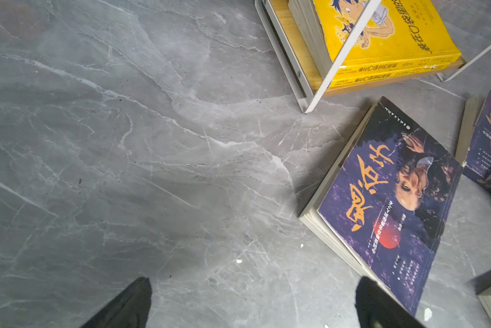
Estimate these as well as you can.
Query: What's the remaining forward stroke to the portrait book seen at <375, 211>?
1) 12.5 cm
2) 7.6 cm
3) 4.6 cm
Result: 1
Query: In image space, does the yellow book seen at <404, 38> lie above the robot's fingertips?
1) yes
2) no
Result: 1
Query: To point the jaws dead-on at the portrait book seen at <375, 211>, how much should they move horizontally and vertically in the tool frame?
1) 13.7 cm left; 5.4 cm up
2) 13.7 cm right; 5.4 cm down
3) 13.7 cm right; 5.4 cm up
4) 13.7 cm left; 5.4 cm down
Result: 2
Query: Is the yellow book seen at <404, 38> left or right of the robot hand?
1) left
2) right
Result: 2
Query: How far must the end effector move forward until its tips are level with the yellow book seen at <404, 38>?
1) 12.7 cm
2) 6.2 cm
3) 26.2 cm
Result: 3
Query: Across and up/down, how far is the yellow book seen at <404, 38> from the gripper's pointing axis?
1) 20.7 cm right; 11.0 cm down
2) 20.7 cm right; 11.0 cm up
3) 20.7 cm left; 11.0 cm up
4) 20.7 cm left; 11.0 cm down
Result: 2
